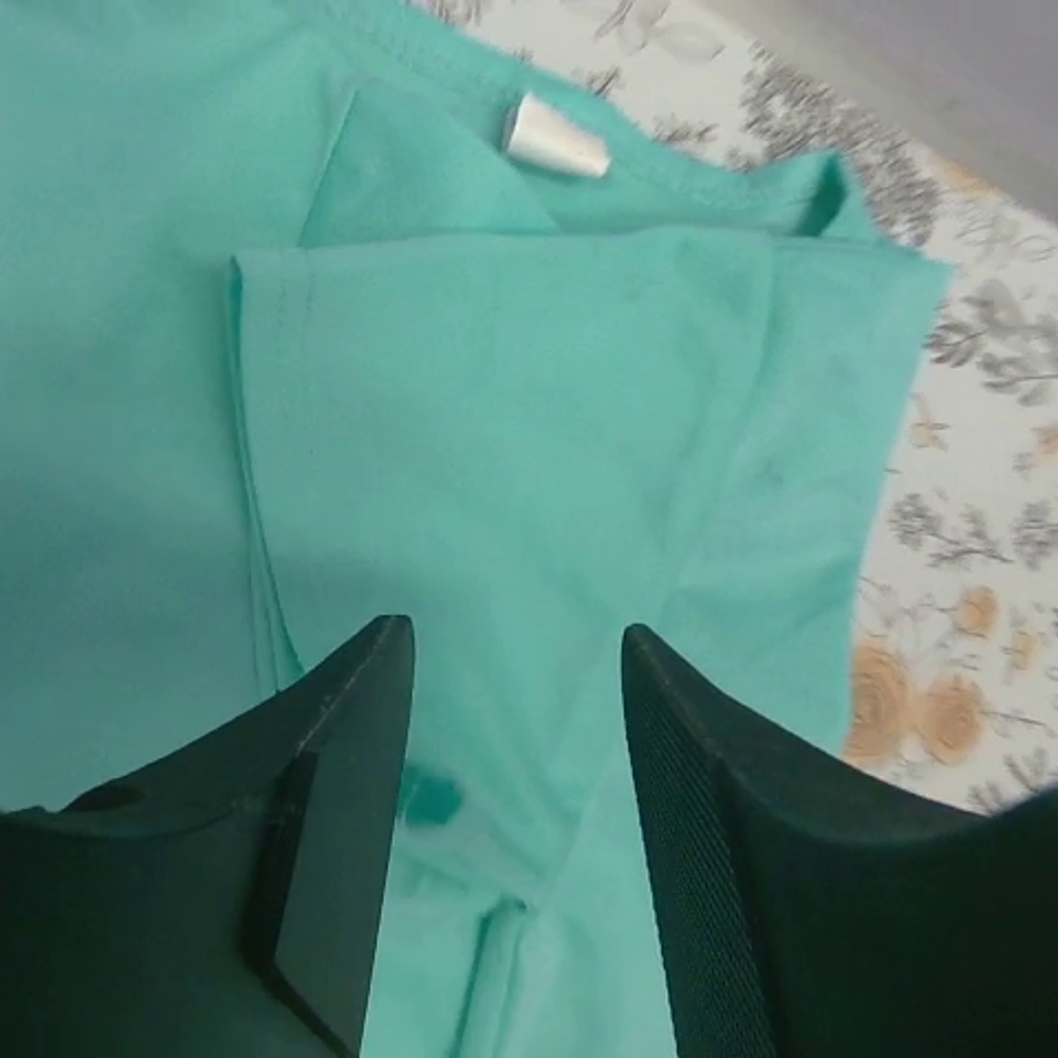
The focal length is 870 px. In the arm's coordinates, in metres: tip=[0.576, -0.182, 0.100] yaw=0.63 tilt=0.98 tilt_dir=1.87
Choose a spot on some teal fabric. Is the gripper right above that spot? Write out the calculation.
Teal fabric: at (274, 369)
Going straight down, the gripper lands at: (388, 616)
Offset right in the picture: about -0.029 m
Offset up in the picture: about 0.058 m
Picture right, in the arm's axes = (cos(yaw), sin(yaw)) = (cos(0.63), sin(0.63)) = (0.808, 0.589)
Picture up, in the arm's axes = (-sin(yaw), cos(yaw)) = (-0.589, 0.808)
Move = offset right * picture right + offset up * picture up = -0.029 * (0.808, 0.589) + 0.058 * (-0.589, 0.808) = (-0.058, 0.030) m
New position = tip + move = (0.576, -0.182) + (-0.058, 0.030) = (0.518, -0.152) m
Distance to move = sqrt((-0.058)^2 + 0.030^2) = 0.065 m
Lined up (within 0.02 m)? 0.065 >= 0.02, so no
